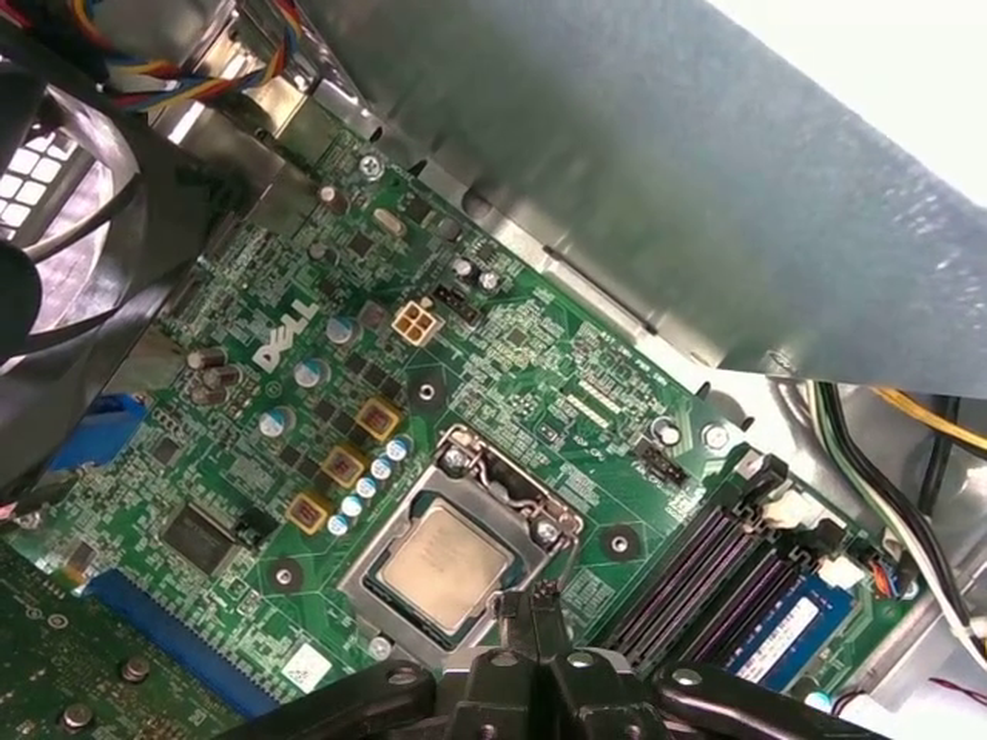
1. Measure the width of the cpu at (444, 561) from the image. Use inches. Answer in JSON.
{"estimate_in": 1.2}
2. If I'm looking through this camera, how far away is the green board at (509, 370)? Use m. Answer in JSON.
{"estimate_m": 0.188}
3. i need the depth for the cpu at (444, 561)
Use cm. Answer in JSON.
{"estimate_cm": 18.4}
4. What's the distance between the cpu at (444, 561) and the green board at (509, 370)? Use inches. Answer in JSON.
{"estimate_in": 2.4}
